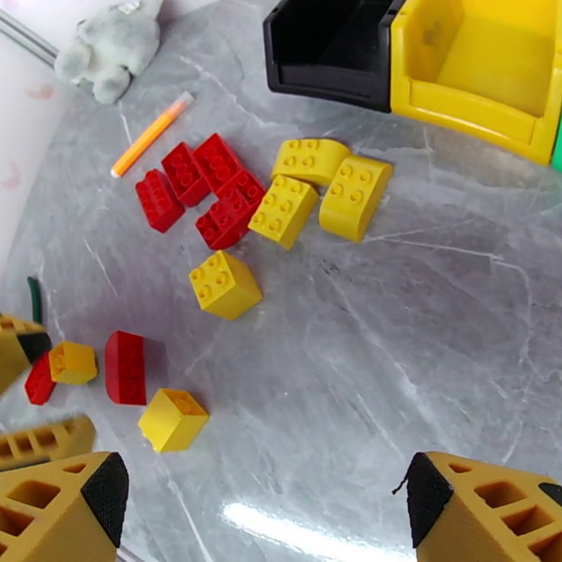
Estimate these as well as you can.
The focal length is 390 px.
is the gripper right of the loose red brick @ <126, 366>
yep
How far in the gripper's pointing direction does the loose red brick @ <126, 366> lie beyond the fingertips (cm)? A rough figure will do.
19
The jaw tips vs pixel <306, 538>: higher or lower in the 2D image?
higher
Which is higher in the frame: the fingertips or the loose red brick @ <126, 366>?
the loose red brick @ <126, 366>
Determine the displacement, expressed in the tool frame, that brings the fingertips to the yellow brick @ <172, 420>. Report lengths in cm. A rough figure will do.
7 to the left, 12 down, 13 forward
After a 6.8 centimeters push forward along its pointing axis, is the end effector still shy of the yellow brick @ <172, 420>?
yep
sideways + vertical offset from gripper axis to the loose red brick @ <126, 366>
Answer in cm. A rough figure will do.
12 to the left, 12 down
